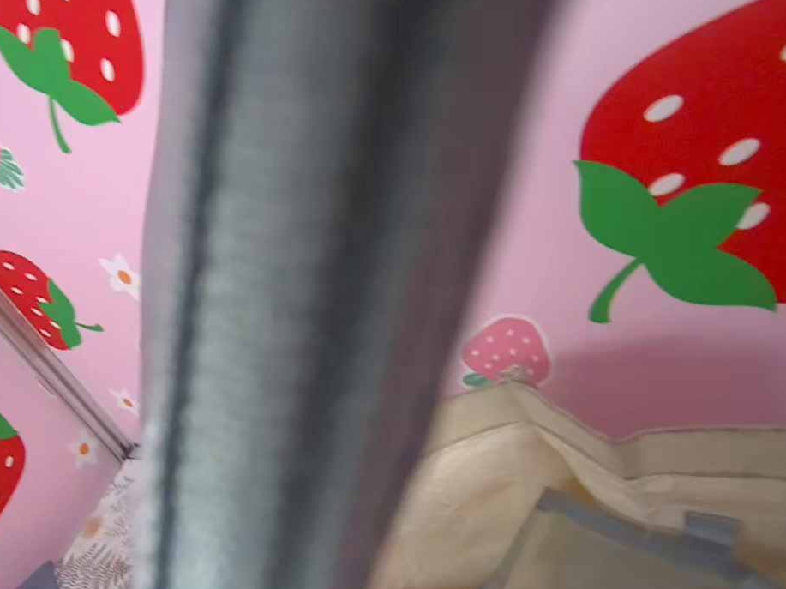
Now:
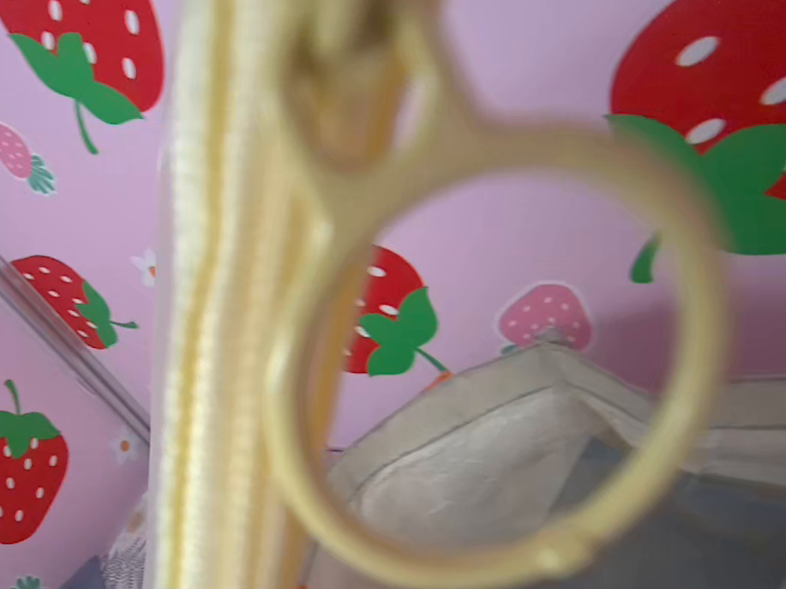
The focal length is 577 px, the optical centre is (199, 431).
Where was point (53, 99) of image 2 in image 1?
[26, 93]
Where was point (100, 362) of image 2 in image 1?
[62, 363]
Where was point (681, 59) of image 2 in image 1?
[647, 114]
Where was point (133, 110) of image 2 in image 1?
[110, 112]
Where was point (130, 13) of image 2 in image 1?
[112, 14]
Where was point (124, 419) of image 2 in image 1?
[85, 423]
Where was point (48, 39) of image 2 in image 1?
[24, 31]
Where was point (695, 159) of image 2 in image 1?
[655, 210]
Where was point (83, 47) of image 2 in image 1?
[61, 44]
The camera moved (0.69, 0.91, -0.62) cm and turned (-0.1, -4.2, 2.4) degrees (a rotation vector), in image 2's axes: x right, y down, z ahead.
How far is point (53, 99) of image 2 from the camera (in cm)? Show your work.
In image 1: (26, 93)
Lens distortion: small, but non-square pixels can throw off triangulation
Depth by eye ≈ 53.4 cm
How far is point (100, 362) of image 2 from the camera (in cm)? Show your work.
In image 1: (62, 363)
Lens distortion: small
With the camera's turn undone = (62, 363) rotated by (0.1, 4.2, -2.4) degrees = (103, 368)
Disparity in y = 368 − 362 = 6 px, too small to triangulate
Depth by eye ≈ 91.7 cm
